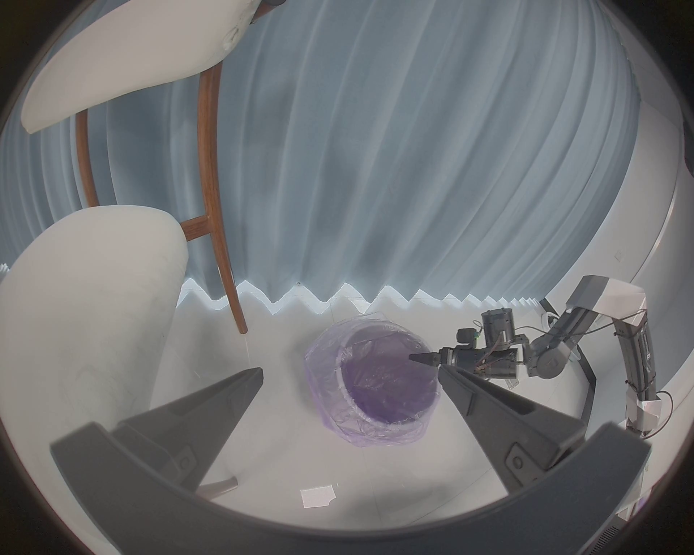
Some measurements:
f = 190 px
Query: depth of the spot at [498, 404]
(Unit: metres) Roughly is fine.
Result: 0.05
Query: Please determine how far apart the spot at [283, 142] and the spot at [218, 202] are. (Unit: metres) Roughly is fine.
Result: 0.17
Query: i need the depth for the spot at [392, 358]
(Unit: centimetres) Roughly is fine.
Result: 43
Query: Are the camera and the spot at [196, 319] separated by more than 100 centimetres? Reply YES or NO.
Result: NO.
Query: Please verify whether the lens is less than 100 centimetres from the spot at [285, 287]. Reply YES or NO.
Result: YES.
